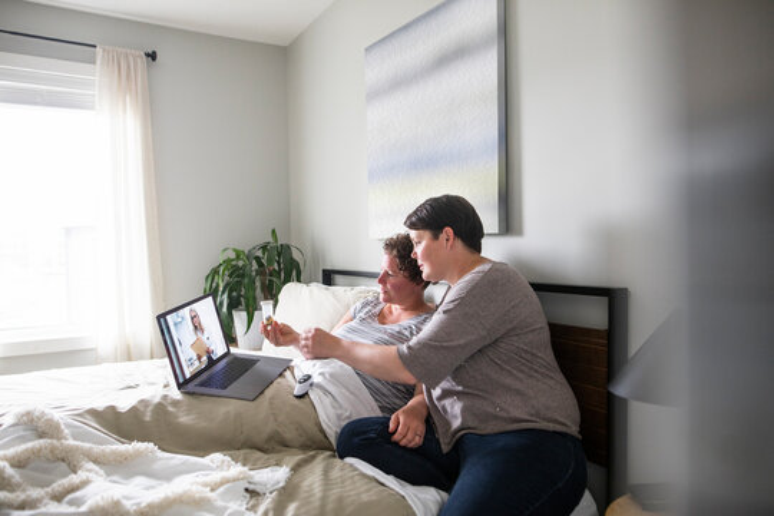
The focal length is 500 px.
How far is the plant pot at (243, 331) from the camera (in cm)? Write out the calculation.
Opposite edges: (245, 311), (245, 350)
True size ≈ 22.7 cm
Size in pixels = 350 - 311 = 39 px
Depth = focal length × true size / size in pixels = 500 × 22.7 / 39 = 291.0 cm
